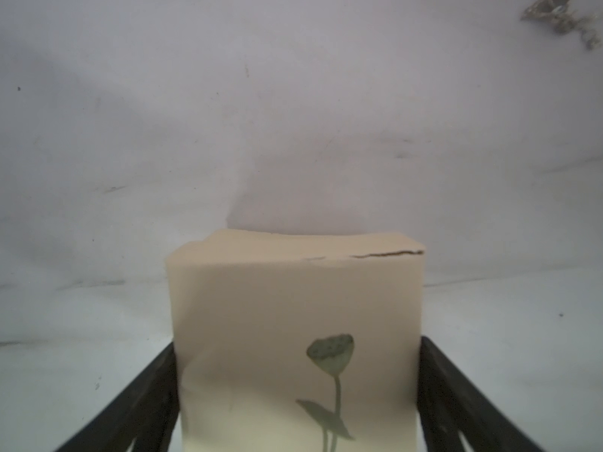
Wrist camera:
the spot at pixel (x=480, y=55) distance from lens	126 mm
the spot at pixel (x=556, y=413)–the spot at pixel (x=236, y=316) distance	193 mm
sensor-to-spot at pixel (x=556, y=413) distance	152 mm
